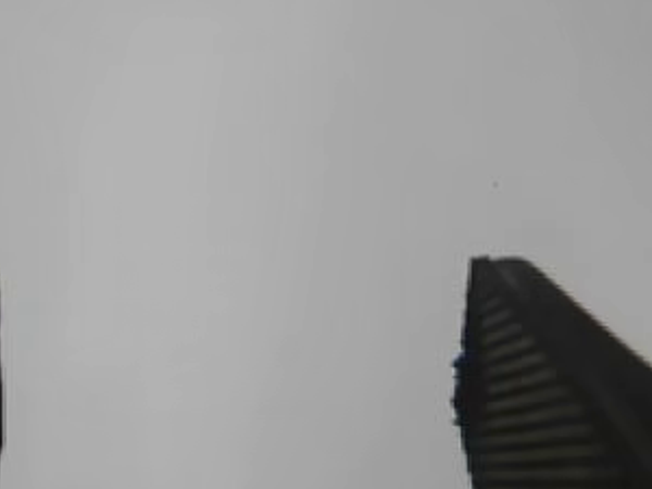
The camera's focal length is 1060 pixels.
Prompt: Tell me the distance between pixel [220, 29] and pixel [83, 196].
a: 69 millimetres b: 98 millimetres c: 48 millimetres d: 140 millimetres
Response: b

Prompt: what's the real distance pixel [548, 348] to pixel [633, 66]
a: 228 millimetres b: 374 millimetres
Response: b

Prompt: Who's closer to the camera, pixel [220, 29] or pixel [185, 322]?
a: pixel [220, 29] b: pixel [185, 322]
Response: b

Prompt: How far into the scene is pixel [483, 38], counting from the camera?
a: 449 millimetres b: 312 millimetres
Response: a

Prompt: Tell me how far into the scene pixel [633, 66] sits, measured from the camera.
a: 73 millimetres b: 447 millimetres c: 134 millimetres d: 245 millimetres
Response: b

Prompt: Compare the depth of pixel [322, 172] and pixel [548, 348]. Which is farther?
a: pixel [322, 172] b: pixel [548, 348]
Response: a

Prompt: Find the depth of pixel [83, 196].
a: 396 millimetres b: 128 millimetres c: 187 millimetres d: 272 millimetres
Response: a

